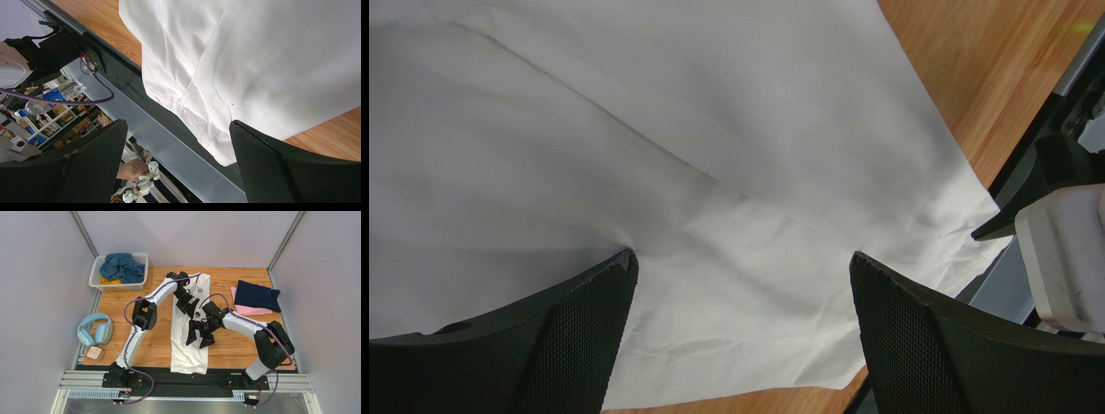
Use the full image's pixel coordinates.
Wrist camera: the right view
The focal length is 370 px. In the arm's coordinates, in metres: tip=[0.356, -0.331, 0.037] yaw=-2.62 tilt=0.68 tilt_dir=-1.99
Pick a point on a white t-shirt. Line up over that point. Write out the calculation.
White t-shirt: pixel (715, 129)
Spot straight below the gripper: (708, 228)
Error right in the image: about 0.004 m
Error up in the image: about 0.045 m
Image right, in the arm's axes = (cos(yaw), sin(yaw)) = (cos(-2.62), sin(-2.62)) = (-0.867, -0.498)
Image up, in the arm's axes = (-sin(yaw), cos(yaw)) = (0.498, -0.867)
Move = error right * image right + error up * image up = 0.004 * (-0.867, -0.498) + 0.045 * (0.498, -0.867) = (0.019, -0.041) m
New position = tip + move = (0.356, -0.331) + (0.019, -0.041) = (0.375, -0.372) m
Distance to move = sqrt(0.019^2 + (-0.041)^2) = 0.045 m
Already lined up (within 0.02 m)? 0.045 >= 0.02, so no
